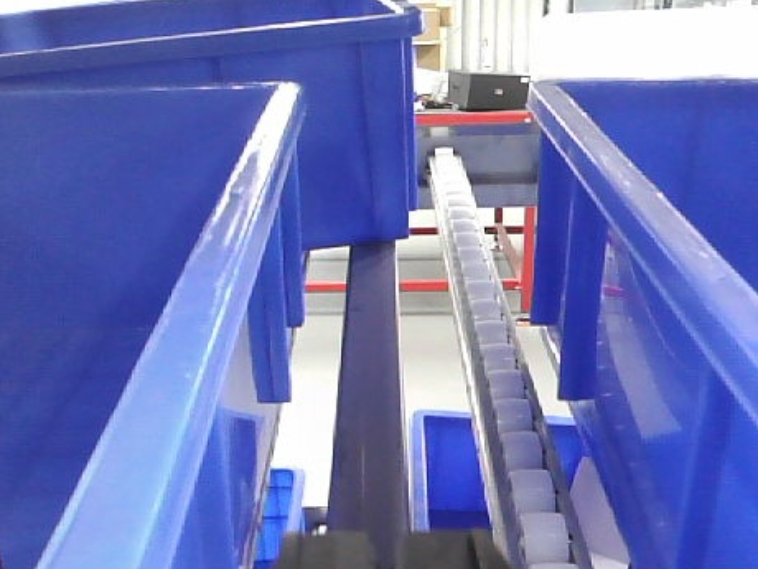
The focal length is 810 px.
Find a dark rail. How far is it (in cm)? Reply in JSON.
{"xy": [369, 393], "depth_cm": 49.0}
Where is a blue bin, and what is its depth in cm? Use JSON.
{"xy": [168, 427], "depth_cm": 16.9}
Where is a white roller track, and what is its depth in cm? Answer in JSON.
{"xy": [506, 427], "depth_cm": 50.7}
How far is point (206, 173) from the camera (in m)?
0.539
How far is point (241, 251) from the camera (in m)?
0.273
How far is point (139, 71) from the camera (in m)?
0.561
